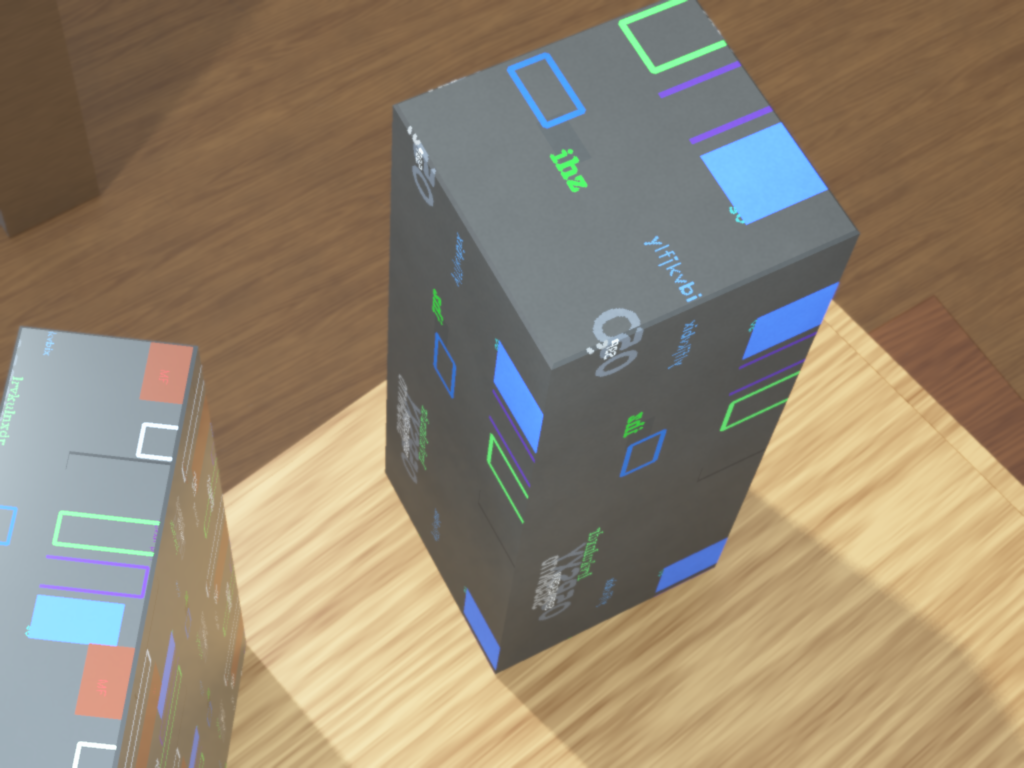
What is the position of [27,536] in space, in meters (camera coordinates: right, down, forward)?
(-0.092, 0.029, 0.361)

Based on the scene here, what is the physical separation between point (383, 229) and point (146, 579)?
1.762m

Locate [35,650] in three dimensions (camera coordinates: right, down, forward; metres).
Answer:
(-0.088, 0.049, 0.351)

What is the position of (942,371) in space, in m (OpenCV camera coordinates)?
(0.285, -0.008, 1.258)

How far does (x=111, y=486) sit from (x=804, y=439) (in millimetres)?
273

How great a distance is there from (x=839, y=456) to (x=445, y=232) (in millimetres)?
217

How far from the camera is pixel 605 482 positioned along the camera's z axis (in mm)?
448

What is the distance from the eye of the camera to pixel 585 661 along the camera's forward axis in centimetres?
54.5

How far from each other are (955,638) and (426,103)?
25.2cm

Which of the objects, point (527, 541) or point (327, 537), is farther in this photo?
point (327, 537)

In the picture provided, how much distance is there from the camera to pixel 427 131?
39.9 centimetres

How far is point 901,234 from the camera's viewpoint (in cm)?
215.1

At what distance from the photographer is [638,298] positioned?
1.260 feet

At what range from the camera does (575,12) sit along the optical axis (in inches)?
89.17

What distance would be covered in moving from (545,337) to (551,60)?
68 millimetres

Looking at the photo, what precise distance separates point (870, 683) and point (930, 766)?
0.028 metres

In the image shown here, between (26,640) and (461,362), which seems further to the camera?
(461,362)

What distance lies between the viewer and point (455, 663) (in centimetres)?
54.2

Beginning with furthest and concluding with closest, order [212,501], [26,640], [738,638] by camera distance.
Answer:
[738,638]
[212,501]
[26,640]

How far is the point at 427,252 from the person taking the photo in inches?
16.71

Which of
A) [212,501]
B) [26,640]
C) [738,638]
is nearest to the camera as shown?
[26,640]

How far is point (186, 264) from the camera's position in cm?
207.0

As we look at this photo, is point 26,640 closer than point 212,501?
Yes
